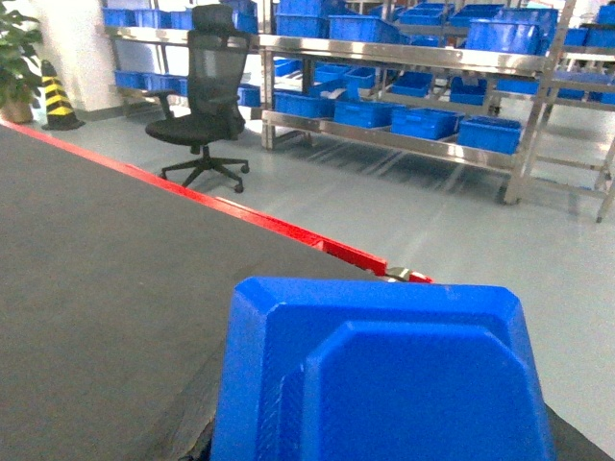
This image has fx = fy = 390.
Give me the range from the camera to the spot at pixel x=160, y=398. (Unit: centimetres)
32.8 centimetres
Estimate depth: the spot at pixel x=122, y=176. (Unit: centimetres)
75.2 centimetres
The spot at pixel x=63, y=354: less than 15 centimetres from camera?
Nope
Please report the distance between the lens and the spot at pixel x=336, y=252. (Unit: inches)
22.1 inches
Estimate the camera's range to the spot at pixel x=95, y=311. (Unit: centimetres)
41.5 centimetres
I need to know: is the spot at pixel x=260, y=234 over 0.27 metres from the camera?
Yep
